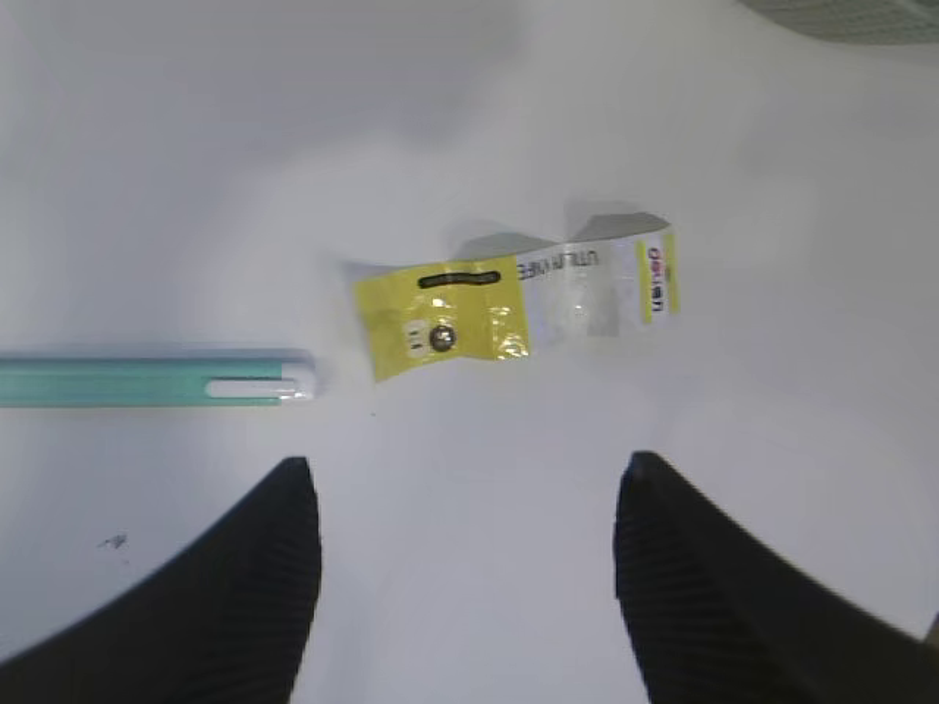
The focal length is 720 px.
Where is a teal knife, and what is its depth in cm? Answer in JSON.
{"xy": [148, 379], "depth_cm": 24.6}
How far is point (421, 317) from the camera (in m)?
0.278
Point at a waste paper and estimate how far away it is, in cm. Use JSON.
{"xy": [514, 313], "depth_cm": 27.2}
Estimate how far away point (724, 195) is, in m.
0.307
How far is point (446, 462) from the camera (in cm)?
29.2
